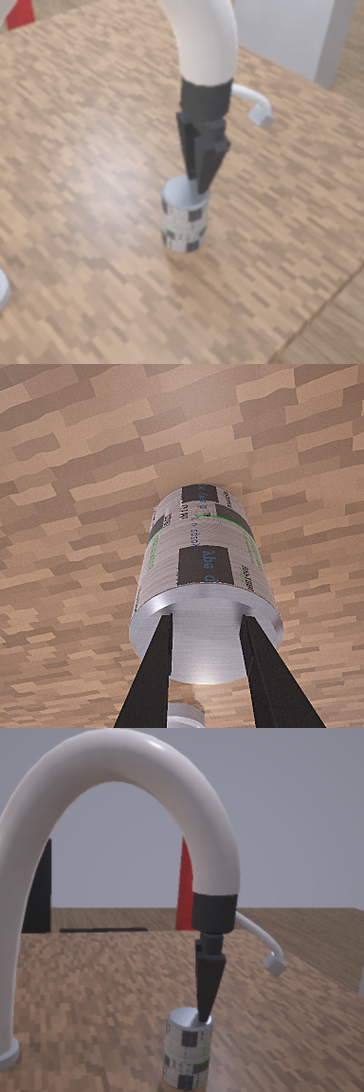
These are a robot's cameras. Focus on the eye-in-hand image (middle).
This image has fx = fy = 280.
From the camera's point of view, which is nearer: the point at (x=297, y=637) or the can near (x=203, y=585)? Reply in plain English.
The can near (x=203, y=585) sits closer.

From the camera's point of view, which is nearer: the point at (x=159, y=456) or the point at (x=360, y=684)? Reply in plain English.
The point at (x=159, y=456) sits closer.

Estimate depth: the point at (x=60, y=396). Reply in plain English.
Depth: 173 millimetres.

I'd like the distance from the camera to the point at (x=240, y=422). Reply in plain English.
It's roughly 179 millimetres from the lens.

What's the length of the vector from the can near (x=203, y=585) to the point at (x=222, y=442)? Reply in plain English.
About 111 millimetres, straight-line.

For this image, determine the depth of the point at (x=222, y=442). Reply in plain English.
Somewhere near 187 millimetres.

